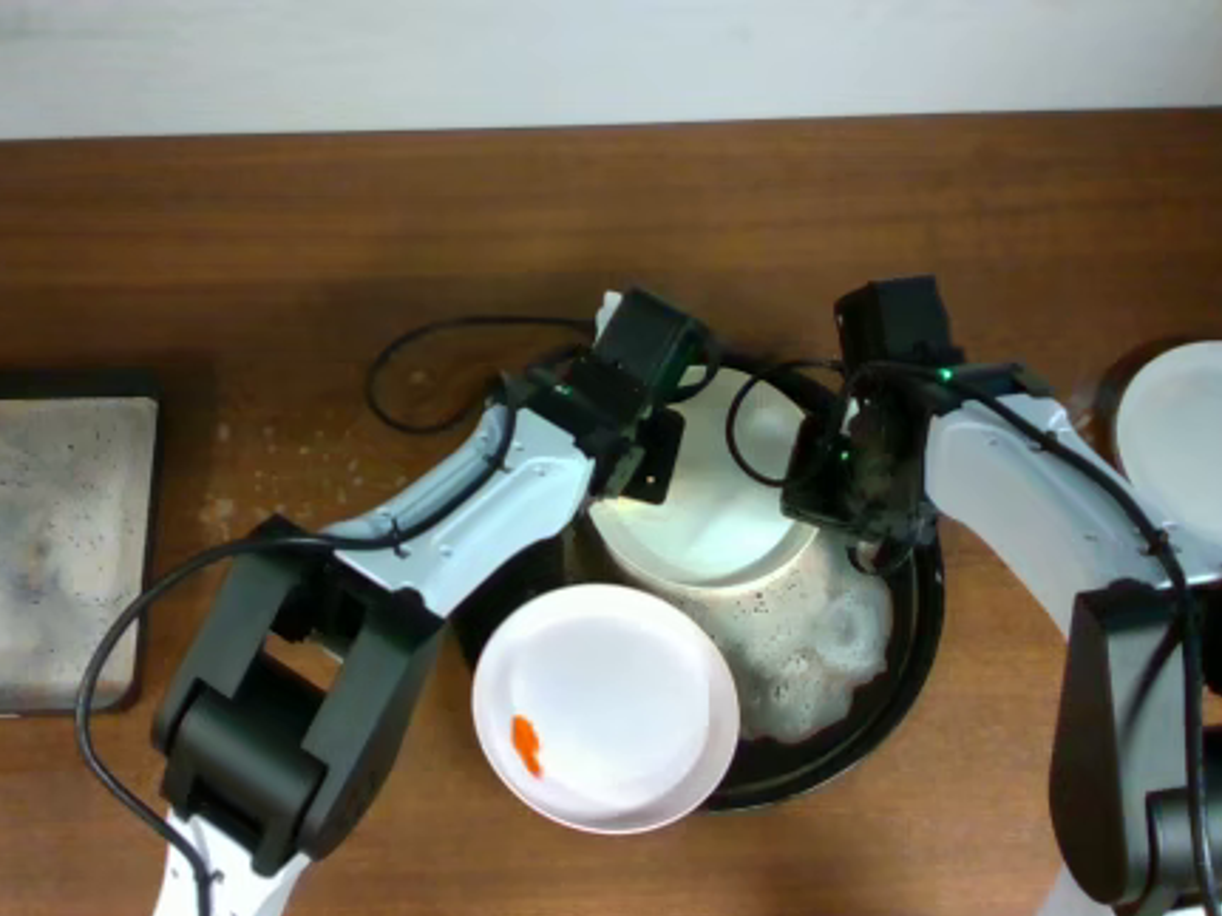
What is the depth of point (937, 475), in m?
0.664
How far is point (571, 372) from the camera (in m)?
0.761
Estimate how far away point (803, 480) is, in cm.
84.9
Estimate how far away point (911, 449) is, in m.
0.689
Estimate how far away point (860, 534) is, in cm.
86.5
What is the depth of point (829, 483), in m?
0.850
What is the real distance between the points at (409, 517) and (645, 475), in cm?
32.6
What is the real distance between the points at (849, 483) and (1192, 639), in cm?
31.5
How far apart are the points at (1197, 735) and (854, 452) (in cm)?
32.2
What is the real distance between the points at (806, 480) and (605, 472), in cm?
20.0
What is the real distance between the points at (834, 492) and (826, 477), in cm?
1.2
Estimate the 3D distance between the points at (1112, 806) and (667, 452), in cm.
43.6
